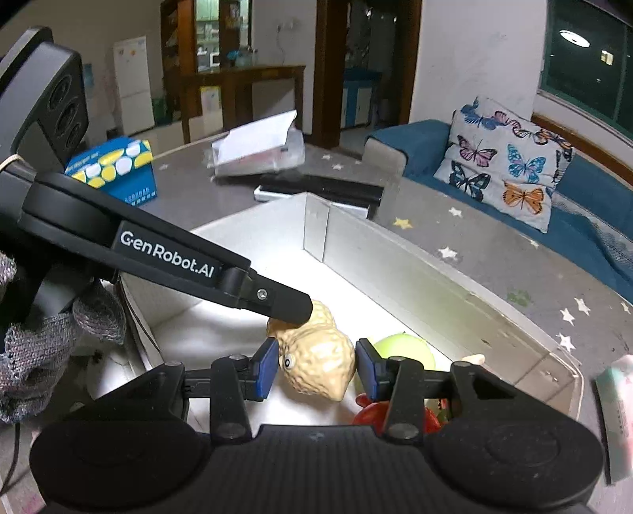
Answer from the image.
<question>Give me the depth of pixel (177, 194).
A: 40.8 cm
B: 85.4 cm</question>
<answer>A</answer>
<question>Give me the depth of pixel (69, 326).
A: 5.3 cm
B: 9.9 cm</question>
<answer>B</answer>
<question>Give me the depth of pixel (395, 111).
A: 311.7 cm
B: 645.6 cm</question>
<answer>A</answer>
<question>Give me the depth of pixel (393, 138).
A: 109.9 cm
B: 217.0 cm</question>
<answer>A</answer>
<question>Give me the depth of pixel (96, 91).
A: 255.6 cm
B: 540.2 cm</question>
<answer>A</answer>
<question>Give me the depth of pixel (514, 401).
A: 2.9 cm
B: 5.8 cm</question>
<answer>B</answer>
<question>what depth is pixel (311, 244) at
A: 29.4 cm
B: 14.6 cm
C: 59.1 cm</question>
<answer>A</answer>
